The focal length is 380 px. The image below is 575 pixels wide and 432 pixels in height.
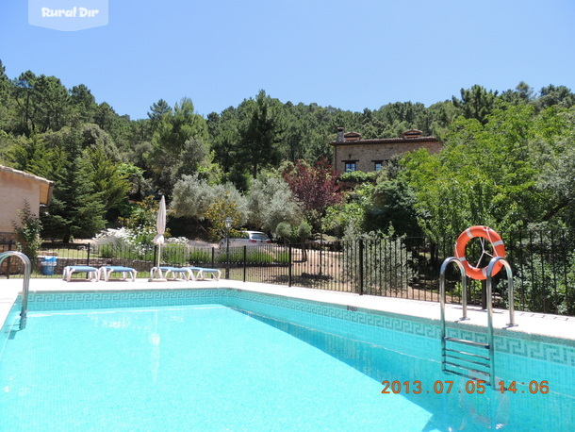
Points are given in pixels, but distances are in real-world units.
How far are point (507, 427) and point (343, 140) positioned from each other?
3273 centimetres

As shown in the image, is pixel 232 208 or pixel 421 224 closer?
pixel 421 224

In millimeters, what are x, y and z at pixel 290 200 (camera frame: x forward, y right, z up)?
(17594, 152, 717)

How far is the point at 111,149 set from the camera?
3362 centimetres

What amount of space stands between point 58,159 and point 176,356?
21626 mm

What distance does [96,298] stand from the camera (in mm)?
8680

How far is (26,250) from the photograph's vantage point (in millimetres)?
13484

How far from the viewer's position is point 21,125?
120 feet

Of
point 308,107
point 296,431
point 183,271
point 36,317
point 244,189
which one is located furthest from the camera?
point 308,107

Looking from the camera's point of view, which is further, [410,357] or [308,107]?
[308,107]

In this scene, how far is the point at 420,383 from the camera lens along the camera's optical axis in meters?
3.88

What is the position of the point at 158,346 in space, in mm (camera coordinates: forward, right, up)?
(5316, -1792, -1818)

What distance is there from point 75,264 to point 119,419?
13260 mm

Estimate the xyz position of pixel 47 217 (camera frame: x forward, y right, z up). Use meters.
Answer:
(18.81, -11.82, -0.07)

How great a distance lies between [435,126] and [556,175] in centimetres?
1648

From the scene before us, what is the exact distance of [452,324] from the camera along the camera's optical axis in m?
4.98

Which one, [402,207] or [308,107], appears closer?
[402,207]

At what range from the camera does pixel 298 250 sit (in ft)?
64.2

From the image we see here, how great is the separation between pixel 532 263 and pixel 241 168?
25.6 metres

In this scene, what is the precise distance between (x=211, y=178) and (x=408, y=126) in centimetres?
2362

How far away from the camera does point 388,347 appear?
5.46 meters

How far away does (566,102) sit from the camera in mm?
33000

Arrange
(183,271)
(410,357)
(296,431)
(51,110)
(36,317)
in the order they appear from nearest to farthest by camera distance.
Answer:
(296,431), (410,357), (36,317), (183,271), (51,110)
